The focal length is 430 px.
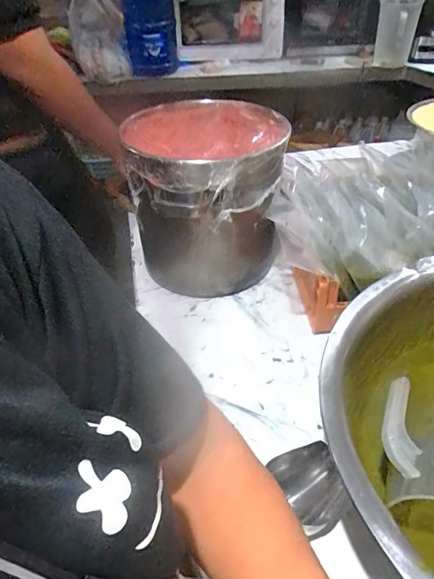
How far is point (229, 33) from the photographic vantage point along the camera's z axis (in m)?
2.168

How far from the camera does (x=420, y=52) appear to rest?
208.0 cm

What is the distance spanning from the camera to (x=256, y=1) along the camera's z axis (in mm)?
2047

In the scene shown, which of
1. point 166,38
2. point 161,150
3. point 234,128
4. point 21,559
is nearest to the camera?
point 21,559

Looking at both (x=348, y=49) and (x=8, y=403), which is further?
(x=348, y=49)

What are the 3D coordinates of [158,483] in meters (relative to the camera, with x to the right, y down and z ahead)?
(-0.029, 0.096, 0.214)

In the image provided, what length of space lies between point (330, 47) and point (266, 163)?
1.974m

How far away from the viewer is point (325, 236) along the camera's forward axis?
73.5 centimetres

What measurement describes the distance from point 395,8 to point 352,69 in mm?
305

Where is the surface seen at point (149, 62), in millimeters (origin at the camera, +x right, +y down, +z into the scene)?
(-318, -1070, 2032)

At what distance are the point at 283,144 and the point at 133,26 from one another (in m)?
1.661

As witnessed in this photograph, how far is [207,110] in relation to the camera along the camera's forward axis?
824mm

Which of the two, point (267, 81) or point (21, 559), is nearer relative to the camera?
point (21, 559)

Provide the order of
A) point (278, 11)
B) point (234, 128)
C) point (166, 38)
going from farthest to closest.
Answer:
point (278, 11) > point (166, 38) > point (234, 128)

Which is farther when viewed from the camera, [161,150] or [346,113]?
[346,113]

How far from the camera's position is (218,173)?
66.6 centimetres

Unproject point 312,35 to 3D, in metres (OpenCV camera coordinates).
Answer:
(0.564, -1.491, 2.534)

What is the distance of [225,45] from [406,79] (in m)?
0.888

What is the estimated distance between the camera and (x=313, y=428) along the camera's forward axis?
62.1cm

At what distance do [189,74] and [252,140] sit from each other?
1.733 m

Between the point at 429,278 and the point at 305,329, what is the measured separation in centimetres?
22.1

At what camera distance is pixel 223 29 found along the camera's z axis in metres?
2.157

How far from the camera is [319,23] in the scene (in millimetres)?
2482
